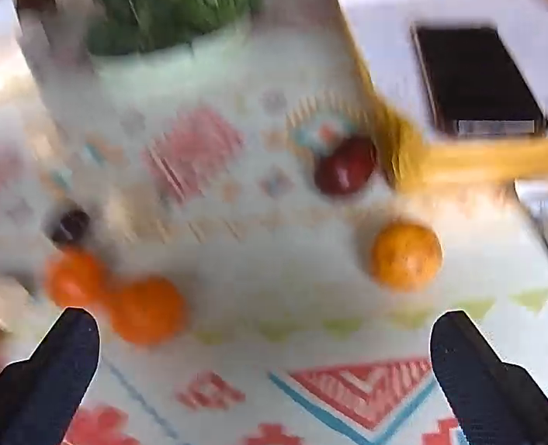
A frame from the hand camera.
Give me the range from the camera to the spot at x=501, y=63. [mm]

320 millimeters

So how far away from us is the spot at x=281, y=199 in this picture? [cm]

27.7 centimeters

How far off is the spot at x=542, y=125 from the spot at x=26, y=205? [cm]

35.6 centimeters

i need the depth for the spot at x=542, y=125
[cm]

26.6 centimeters

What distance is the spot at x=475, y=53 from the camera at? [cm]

33.3 centimeters

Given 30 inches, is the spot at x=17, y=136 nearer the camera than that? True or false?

true

